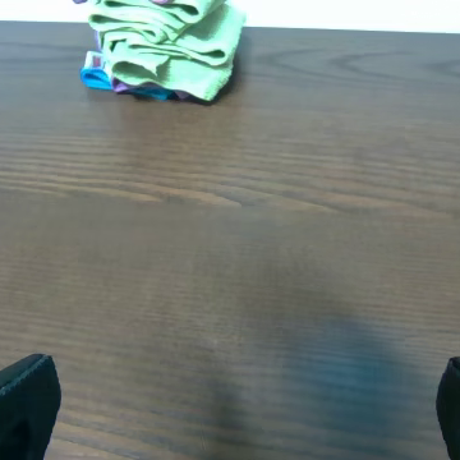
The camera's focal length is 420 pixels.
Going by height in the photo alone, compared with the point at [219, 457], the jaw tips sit higher.
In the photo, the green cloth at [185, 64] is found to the left of the gripper.
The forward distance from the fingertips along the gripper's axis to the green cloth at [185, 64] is 0.354 m.
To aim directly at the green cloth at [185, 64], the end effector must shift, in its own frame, up.
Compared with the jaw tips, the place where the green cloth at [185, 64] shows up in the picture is higher.
